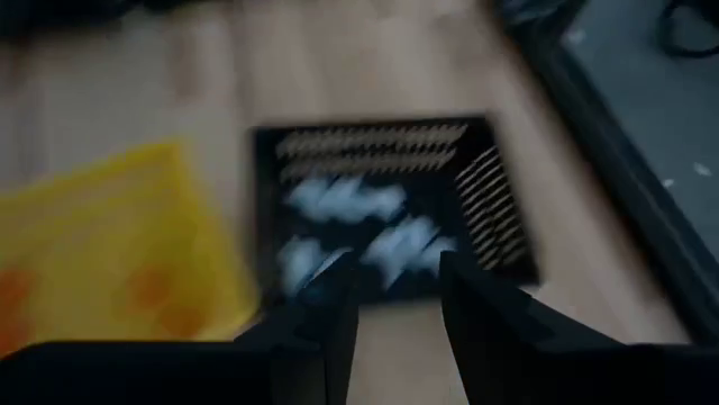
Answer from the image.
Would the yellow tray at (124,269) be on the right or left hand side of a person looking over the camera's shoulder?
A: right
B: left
B

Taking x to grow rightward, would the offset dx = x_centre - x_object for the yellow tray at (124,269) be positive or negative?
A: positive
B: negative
A

